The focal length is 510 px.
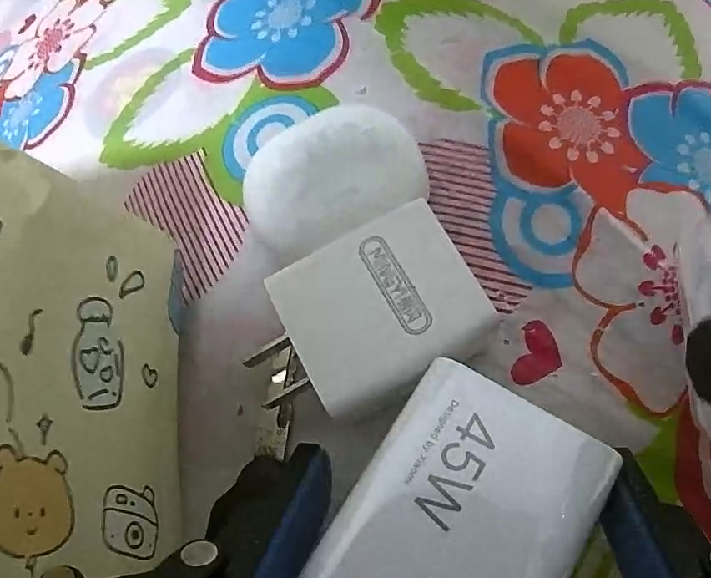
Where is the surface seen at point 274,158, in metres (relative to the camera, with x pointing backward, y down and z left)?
(-0.143, -0.037, 0.024)

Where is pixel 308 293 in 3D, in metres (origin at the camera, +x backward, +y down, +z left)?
(-0.122, 0.001, 0.011)

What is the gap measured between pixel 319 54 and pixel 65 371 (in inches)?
5.70

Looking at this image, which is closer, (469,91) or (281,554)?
(281,554)

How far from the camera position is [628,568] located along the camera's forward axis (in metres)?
0.074

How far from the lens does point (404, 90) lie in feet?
0.551

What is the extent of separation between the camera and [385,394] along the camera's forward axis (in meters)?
0.115

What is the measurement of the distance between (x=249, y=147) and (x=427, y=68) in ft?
0.221

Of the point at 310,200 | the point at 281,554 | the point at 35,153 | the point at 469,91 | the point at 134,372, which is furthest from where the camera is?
the point at 35,153

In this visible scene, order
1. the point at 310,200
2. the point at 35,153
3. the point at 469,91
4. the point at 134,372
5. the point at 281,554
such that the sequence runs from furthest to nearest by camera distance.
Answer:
the point at 35,153 → the point at 469,91 → the point at 310,200 → the point at 134,372 → the point at 281,554

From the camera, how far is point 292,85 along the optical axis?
0.581 feet

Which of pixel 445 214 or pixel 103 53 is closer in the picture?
pixel 445 214

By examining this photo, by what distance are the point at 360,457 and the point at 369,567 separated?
0.049m

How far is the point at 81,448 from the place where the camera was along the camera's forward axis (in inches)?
3.41

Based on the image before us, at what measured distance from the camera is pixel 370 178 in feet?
0.445

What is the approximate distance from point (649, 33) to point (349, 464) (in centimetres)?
19.4

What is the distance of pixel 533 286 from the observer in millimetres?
138

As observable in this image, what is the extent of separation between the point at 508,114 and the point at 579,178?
3.3cm

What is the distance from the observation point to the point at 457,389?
0.098 metres

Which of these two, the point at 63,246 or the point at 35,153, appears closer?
the point at 63,246

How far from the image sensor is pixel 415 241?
0.123 metres

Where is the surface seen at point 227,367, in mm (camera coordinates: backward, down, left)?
(-146, 22, 38)

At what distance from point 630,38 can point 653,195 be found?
75 mm
